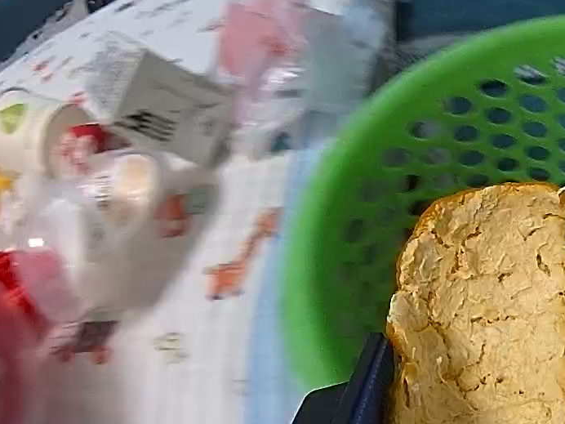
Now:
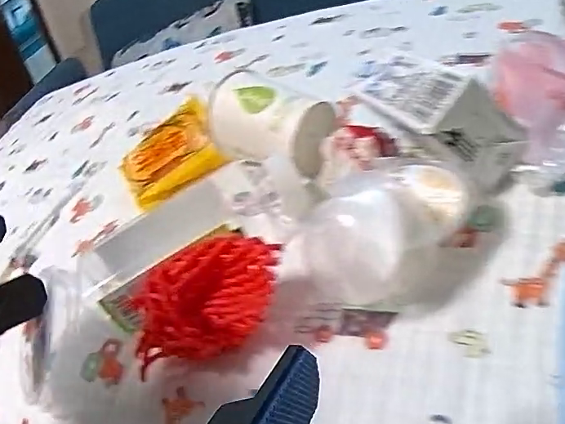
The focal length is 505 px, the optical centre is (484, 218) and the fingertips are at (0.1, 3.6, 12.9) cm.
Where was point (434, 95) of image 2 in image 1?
[112, 80]
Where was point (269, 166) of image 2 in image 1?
[20, 186]
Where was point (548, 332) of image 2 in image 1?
[240, 327]
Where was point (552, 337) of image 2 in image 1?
[243, 333]
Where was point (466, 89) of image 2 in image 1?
[140, 65]
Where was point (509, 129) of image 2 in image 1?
[209, 94]
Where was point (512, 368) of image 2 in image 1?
[205, 373]
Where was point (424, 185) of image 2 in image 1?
[125, 177]
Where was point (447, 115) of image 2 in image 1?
[124, 99]
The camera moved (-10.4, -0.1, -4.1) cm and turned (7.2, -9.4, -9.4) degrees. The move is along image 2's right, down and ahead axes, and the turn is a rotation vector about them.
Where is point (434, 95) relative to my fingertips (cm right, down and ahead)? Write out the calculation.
Same point in image 1: (112, 80)
Lens distortion: too large to triangulate
Depth by eye ≈ 25.9 cm
Right of the camera = (x − centre x) × depth ÷ focal length = (434 − 484) × 25.9 ÷ 505 = -2.6 cm
Down from the camera = (y − centre y) × depth ÷ focal length = (95 − 218) × 25.9 ÷ 505 = -6.3 cm
Offset = (right, down, depth) − fingertips = (-2.6, -6.3, 25.9) − (0.1, 3.6, 12.9) = (-2.7, -9.9, 13.0) cm
Between the fingers? no
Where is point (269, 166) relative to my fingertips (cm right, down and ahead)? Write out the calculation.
Same point in image 1: (20, 186)
Lens distortion: too large to triangulate
Depth by eye ≈ 29.0 cm
Right of the camera ≈ -13.3 cm
Down from the camera ≈ -3.2 cm
Offset = (right, down, depth) − fingertips = (-13.3, -3.2, 29.0) − (0.1, 3.6, 12.9) = (-13.4, -6.8, 16.1) cm
Between the fingers? no
